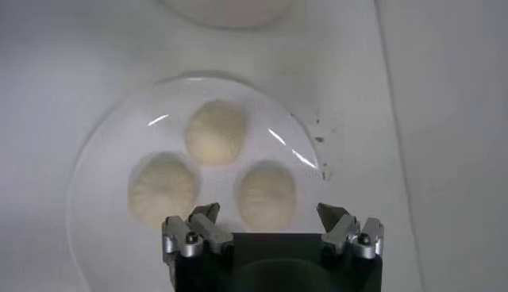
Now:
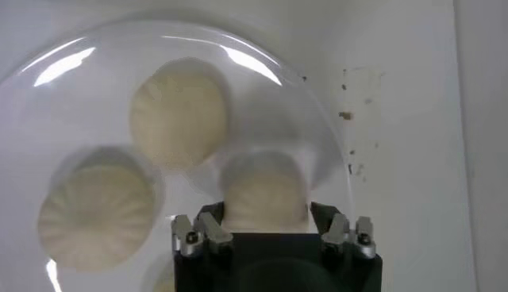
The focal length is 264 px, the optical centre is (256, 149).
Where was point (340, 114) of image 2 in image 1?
[315, 138]
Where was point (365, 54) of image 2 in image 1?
[331, 101]
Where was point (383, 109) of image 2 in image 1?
[344, 136]
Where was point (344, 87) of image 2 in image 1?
[317, 121]
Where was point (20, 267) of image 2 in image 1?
[107, 227]
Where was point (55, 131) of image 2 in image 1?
[137, 140]
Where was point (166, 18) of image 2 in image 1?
[206, 75]
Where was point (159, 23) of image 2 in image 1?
[204, 78]
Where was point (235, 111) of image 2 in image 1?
[248, 133]
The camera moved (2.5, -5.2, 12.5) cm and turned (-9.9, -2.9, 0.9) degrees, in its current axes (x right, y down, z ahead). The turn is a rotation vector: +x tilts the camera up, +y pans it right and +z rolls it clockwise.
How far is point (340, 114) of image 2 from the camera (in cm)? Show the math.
Same point in image 1: (315, 138)
Lens distortion: small
With the camera's turn undone = (315, 138) rotated by (9.9, 2.9, -0.9) degrees = (330, 90)
Shift in y = 90 - 114 = -24 px
Pixels from centre = 90 - 149 = -59 px
Depth = (focal length * move down - pixels from centre * move ahead) / shift = (264 * (-5.2) - (-59) * 12.5) / (-24) = (-1372.8 - (-737.5)) / (-24) = -635.3 / (-24) = 26.5 cm
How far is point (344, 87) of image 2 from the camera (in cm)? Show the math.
Same point in image 1: (317, 121)
Lens distortion: small
With the camera's turn undone = (317, 121) rotated by (9.9, 2.9, -0.9) degrees = (333, 72)
Shift in y = 72 - 87 = -15 px
Pixels from centre = 72 - 149 = -77 px
Depth = (focal length * move down - pixels from centre * move ahead) / shift = (264 * (-5.2) - (-77) * 12.5) / (-15) = (-1372.8 - (-962.5)) / (-15) = -410.3 / (-15) = 27.4 cm
